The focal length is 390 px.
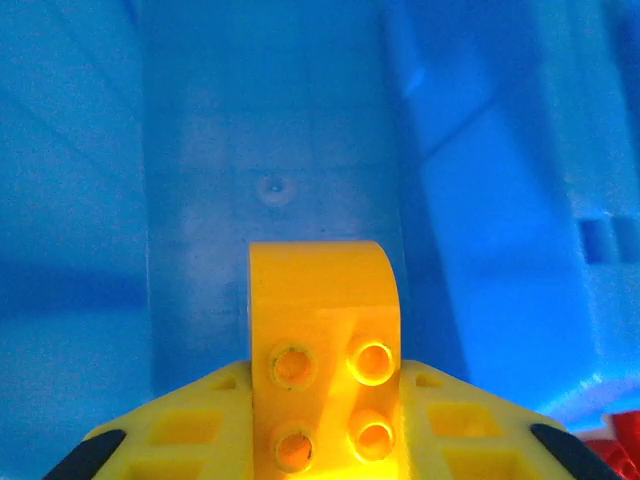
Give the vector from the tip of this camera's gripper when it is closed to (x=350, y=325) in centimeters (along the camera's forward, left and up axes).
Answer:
(-1.6, -0.4, 1.8)

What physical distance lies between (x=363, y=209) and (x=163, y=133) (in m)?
0.105

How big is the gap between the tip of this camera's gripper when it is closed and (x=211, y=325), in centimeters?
10.1

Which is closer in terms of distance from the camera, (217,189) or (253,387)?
(253,387)

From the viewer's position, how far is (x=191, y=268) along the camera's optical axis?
7.21 inches

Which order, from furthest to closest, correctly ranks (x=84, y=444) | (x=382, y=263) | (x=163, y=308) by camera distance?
1. (x=163, y=308)
2. (x=382, y=263)
3. (x=84, y=444)

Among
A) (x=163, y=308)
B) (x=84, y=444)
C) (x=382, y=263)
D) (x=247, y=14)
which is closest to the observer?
(x=84, y=444)

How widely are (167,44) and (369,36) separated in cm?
10.6

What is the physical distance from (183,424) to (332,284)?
3.8 centimetres

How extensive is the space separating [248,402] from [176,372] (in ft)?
0.391

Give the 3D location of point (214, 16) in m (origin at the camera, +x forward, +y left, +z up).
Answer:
(0.202, 0.055, 0.116)

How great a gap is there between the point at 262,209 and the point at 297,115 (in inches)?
2.08

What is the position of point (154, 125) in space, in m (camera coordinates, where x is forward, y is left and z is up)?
(0.191, 0.081, 0.056)

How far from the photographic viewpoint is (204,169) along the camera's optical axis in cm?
19.1

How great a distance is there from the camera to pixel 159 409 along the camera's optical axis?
0.228 ft

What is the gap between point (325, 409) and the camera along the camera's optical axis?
0.076 m

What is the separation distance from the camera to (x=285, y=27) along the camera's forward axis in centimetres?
20.7

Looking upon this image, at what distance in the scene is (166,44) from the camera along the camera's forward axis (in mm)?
197

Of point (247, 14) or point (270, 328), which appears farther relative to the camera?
point (247, 14)

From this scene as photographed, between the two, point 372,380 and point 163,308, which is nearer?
point 372,380

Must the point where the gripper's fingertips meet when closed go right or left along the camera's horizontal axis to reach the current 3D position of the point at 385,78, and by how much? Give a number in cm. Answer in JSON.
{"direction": "right", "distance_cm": 3.3}

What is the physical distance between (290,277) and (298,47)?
0.166m

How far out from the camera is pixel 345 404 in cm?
7.7

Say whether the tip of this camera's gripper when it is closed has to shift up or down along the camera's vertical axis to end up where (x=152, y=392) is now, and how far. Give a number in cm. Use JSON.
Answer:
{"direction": "down", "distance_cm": 3.3}

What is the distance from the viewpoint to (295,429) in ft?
0.241

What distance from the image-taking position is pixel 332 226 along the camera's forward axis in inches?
7.70

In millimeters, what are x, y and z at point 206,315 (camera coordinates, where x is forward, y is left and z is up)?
(181, 52, -35)
